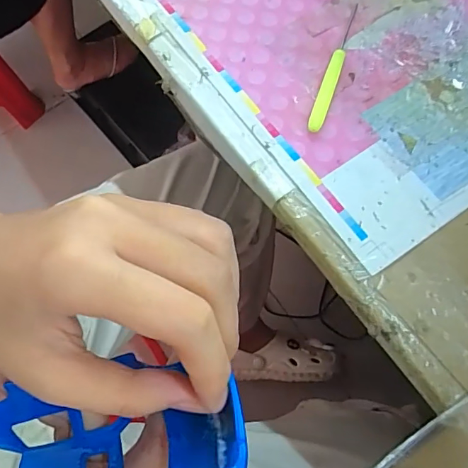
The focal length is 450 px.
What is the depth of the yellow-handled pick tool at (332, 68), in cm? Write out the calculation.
Edges: (355, 4), (312, 133)
Actual size across the view: about 8.8 cm
Size in pixels = sqrt((355 - 312)^2 + (133 - 4)^2) = 136 px
Depth = focal length * actual size / size in pixels = 450 * 8.8 / 136 = 29.1 cm
